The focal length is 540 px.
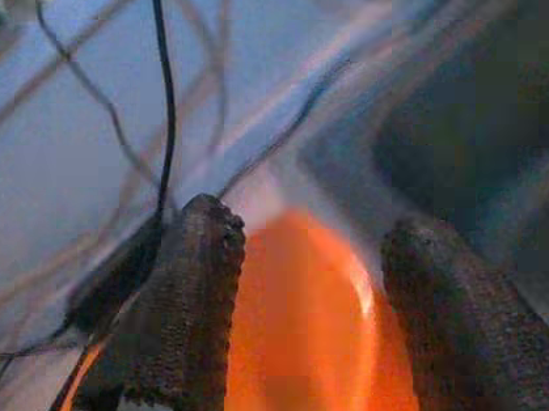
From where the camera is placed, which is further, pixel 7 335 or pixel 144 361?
pixel 7 335

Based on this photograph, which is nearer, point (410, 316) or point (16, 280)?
point (410, 316)

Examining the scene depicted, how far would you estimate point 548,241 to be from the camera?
433 mm

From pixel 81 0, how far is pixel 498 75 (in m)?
0.355

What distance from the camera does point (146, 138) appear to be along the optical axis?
19.47 inches

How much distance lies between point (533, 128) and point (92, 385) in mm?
489

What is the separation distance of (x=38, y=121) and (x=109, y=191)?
0.090 m

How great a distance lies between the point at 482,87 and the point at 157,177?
1.004 feet

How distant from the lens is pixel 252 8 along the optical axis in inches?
18.84

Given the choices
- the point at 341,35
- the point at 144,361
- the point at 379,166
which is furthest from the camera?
the point at 341,35

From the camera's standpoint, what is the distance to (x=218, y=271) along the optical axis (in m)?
0.082

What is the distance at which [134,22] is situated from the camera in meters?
0.453

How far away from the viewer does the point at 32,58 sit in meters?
0.438

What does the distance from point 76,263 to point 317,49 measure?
0.320 metres

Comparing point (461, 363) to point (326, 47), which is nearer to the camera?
point (461, 363)

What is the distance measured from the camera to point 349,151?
1.379 ft

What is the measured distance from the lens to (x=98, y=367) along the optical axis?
64 mm

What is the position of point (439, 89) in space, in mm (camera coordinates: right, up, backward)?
(138, 97, -443)

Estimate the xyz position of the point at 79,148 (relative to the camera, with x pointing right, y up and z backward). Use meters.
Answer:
(-0.181, 0.052, -0.485)

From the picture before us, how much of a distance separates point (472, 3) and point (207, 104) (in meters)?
0.254

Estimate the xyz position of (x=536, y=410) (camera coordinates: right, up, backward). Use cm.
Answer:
(2.9, -2.2, -5.7)

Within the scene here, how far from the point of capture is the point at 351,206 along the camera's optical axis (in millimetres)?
361

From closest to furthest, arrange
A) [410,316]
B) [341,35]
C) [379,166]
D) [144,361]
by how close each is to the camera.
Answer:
1. [144,361]
2. [410,316]
3. [379,166]
4. [341,35]
